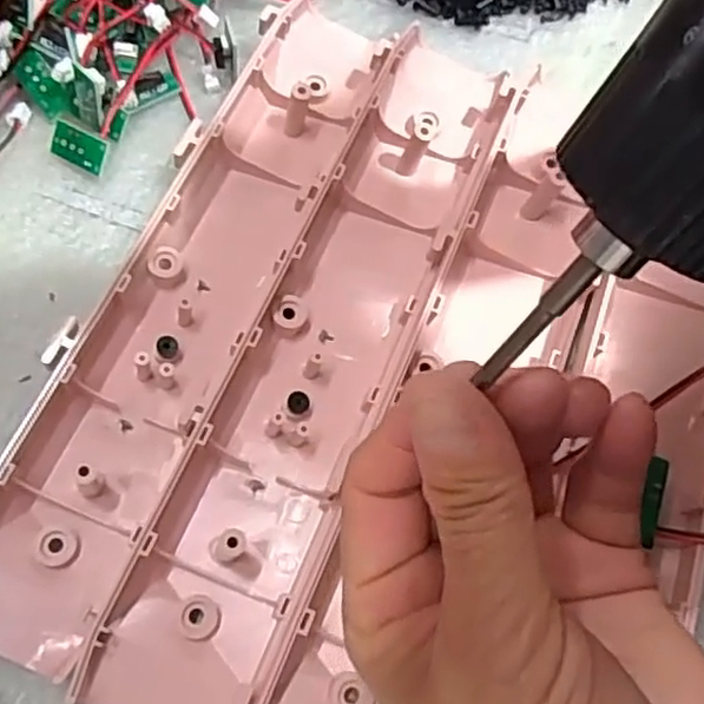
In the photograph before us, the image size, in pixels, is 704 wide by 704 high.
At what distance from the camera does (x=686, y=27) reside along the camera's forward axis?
9.8cm

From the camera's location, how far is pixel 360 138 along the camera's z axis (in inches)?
11.94

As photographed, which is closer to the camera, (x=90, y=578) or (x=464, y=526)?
(x=464, y=526)

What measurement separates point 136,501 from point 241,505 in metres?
0.04

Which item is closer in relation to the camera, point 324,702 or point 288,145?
point 324,702

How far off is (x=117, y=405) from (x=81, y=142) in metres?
0.12

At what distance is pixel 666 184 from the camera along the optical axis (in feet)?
0.34

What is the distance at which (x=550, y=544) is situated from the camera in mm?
178

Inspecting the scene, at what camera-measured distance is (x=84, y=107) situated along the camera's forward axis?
1.043 feet

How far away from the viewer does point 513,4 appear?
0.35 metres

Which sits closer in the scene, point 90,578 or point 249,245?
point 90,578

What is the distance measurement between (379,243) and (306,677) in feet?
0.52

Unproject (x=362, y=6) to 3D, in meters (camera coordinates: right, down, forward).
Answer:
(0.005, -0.162, 0.359)

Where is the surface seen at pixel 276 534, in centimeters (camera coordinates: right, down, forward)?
(-2.5, 6.0, 25.0)

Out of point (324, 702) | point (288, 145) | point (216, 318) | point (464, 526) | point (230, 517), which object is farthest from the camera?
point (288, 145)

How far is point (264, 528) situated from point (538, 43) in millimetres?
247

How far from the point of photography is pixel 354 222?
0.30 m

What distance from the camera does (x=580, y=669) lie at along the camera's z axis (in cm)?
13.5

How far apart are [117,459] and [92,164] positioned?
0.13 meters

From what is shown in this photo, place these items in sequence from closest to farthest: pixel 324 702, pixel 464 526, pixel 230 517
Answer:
pixel 464 526 → pixel 324 702 → pixel 230 517

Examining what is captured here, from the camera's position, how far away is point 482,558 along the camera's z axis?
139 millimetres

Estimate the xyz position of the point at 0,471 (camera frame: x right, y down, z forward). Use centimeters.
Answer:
(-10.9, 3.7, 23.7)

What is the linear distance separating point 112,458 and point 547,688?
174 millimetres
